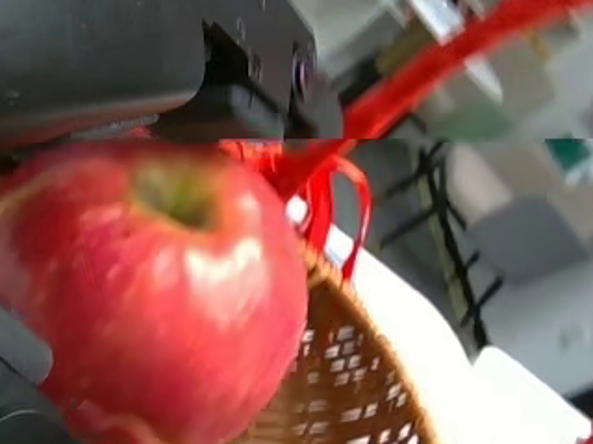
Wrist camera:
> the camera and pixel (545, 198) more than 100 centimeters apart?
Yes.
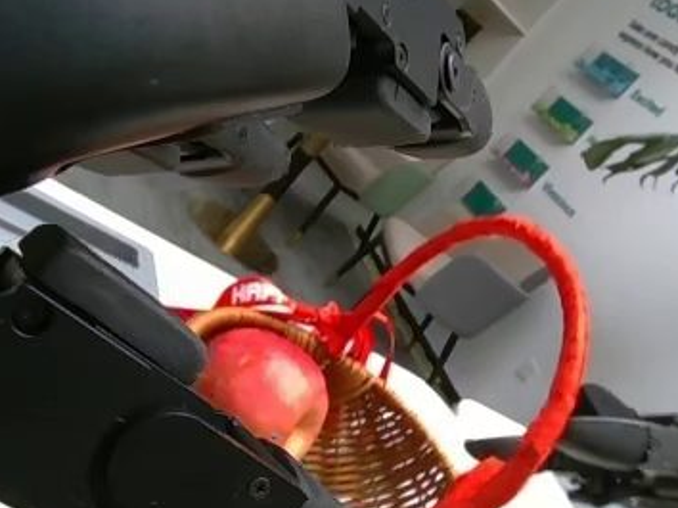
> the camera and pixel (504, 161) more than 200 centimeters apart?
Yes.
